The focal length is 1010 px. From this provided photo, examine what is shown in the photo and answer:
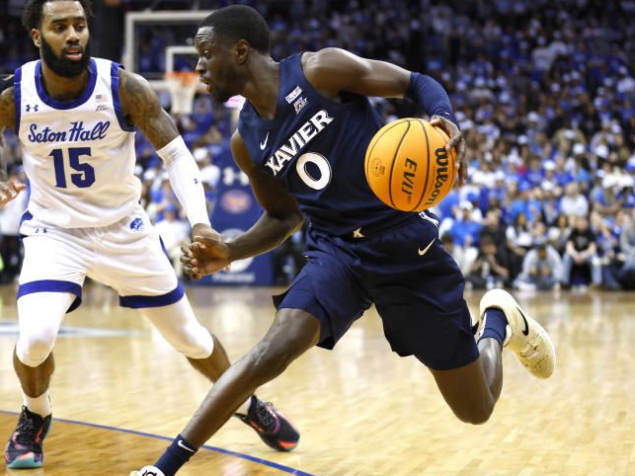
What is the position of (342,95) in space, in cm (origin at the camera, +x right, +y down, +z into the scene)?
(10, -59, 421)

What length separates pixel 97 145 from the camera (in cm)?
489

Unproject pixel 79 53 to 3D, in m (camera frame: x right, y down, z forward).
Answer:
(-1.14, -0.88, 4.81)

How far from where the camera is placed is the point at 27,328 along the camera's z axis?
182 inches

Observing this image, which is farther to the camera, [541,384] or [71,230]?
[541,384]

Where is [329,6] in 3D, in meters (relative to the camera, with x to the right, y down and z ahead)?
(0.32, -6.33, 27.80)

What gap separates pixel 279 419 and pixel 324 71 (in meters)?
1.97

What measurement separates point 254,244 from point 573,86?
1916cm

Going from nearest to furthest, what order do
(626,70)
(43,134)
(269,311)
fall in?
(43,134) → (269,311) → (626,70)

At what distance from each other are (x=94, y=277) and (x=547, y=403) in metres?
3.22

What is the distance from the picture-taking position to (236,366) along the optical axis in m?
3.97

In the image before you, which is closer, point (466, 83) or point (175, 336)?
point (175, 336)

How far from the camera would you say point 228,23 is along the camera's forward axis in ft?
13.5

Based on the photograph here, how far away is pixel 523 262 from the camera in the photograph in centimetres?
1700

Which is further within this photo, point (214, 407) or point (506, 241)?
point (506, 241)

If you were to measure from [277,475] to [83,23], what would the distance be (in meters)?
2.37

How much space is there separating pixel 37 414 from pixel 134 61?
15.7 meters

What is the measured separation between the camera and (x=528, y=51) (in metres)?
24.7

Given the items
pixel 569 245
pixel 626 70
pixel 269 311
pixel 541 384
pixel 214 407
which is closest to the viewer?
pixel 214 407

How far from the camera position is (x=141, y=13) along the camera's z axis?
65.3 feet

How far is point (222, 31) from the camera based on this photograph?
162 inches

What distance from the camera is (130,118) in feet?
16.3

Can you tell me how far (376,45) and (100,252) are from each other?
21.7 metres
